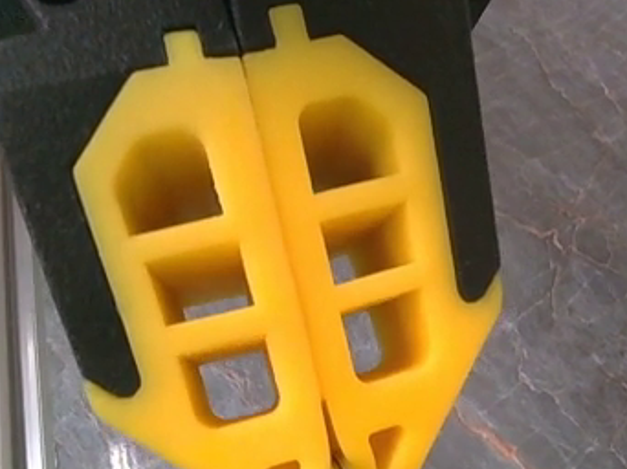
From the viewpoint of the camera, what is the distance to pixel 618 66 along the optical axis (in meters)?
0.385

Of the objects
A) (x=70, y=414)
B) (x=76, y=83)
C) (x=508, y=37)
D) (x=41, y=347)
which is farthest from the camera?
(x=508, y=37)

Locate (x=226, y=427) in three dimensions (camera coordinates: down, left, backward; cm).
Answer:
(2.3, 1.0, -8.6)

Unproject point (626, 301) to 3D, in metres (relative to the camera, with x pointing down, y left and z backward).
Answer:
(0.029, -0.137, -0.301)

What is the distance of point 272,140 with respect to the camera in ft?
0.273

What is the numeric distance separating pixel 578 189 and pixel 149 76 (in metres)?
0.300

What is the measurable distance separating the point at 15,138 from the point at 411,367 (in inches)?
2.08

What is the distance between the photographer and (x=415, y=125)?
0.086 meters

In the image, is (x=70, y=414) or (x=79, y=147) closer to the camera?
(x=79, y=147)

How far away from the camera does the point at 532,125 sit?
1.218ft

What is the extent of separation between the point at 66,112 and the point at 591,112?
34.0 centimetres

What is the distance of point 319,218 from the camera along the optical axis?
3.35 inches

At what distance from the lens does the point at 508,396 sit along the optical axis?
0.286 meters

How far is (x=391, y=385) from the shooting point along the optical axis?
8.9cm

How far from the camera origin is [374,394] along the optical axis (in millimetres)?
89

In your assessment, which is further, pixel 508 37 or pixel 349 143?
pixel 508 37

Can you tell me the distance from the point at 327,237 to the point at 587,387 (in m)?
0.229

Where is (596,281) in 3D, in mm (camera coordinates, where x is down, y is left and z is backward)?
(21, -127, -310)

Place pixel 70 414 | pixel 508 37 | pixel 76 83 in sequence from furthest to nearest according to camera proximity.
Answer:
pixel 508 37 > pixel 70 414 > pixel 76 83

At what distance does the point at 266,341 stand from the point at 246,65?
0.103 feet

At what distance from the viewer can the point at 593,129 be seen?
0.363 metres

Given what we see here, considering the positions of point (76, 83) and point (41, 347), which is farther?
point (41, 347)

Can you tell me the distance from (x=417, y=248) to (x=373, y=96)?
0.062 ft
